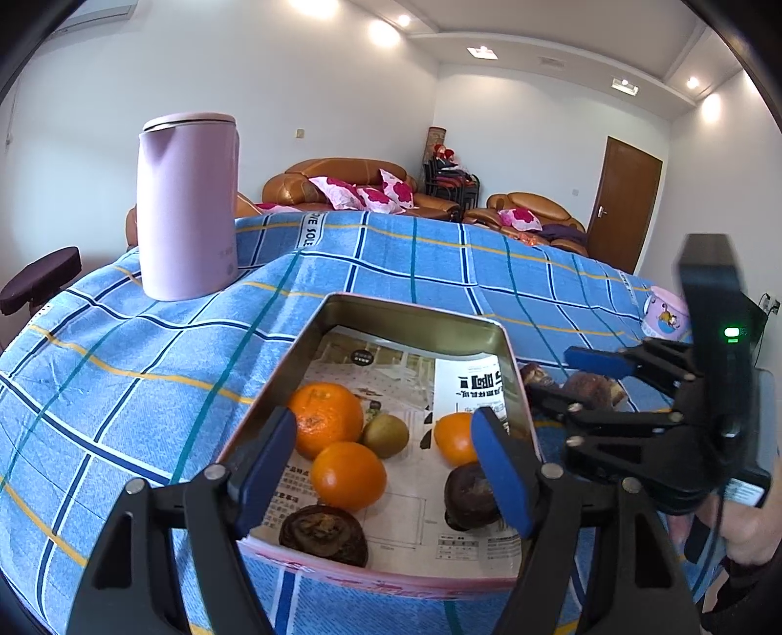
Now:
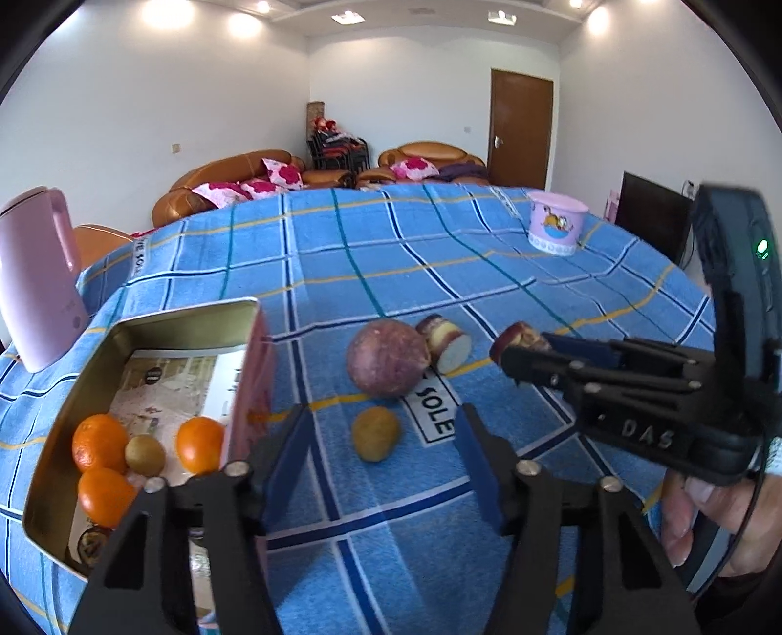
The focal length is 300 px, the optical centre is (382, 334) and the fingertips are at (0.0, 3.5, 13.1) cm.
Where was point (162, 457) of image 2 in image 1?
[405, 442]
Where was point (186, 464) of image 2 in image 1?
[451, 454]
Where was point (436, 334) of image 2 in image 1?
[612, 391]
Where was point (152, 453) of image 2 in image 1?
[397, 436]
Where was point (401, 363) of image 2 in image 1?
[604, 406]
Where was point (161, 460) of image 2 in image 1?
[402, 445]
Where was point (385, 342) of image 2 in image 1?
[598, 388]
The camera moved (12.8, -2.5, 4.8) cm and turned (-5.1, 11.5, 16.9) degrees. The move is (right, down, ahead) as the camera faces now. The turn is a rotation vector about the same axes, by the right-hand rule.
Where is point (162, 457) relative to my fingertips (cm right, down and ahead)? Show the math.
In image 1: (405, 442)
Lens distortion: too large to triangulate
Estimated depth ≈ 13.2 cm
Right of the camera ≈ -13.2 cm
Down from the camera ≈ 7.4 cm
From the fingertips = (right, down, depth) - fingertips = (-13.2, 7.4, 13.2) - (0.0, 3.5, 13.1) = (-13.2, 3.9, 0.1) cm
Would the fingertips close on that exact spot? no
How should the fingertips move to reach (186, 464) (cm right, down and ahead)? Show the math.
In image 1: (451, 454)
Lens distortion: too large to triangulate
Estimated depth ≈ 11.9 cm
Right of the camera ≈ -10.1 cm
Down from the camera ≈ 6.7 cm
From the fingertips = (right, down, depth) - fingertips = (-10.1, 6.7, 11.9) - (0.0, 3.5, 13.1) = (-10.1, 3.2, -1.2) cm
Would the fingertips close on that exact spot? no
